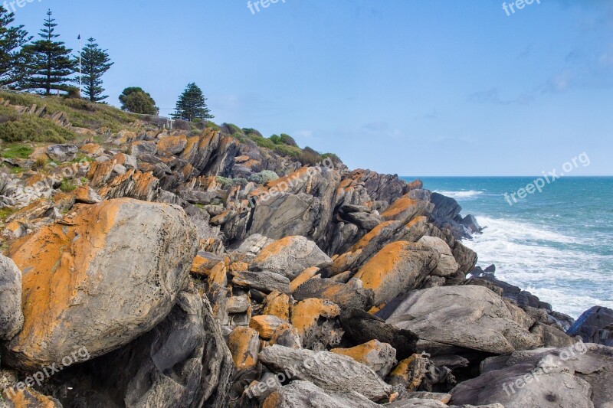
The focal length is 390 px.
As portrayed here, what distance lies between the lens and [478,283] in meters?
22.1

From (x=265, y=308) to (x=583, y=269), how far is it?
33.5 m

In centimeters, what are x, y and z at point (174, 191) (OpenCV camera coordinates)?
(-873, -81, 2586)

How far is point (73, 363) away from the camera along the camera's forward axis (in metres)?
6.17

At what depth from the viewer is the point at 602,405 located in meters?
8.50

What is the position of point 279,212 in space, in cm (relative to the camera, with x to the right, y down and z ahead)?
(-170, 53, 2442)

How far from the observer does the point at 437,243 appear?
2091 cm

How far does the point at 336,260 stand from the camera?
20406 mm

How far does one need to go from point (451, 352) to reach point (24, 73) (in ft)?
208

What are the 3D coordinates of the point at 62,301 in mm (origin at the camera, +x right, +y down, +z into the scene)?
(-3720, 1495, 5969)

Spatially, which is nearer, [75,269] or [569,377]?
[75,269]

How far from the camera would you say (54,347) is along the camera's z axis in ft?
19.1

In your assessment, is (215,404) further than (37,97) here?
No

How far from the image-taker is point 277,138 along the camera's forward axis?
256 ft

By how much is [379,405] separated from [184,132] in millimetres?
39393

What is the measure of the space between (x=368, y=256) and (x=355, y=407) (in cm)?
1466

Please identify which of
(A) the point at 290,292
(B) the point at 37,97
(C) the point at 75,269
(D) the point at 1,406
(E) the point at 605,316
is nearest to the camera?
(D) the point at 1,406

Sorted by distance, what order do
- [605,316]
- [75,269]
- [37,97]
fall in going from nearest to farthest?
1. [75,269]
2. [605,316]
3. [37,97]

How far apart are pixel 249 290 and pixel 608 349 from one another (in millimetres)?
11403

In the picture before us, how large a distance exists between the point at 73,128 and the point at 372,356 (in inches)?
1318

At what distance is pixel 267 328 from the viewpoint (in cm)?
1178

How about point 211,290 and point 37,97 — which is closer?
point 211,290

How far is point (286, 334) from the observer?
11062 mm
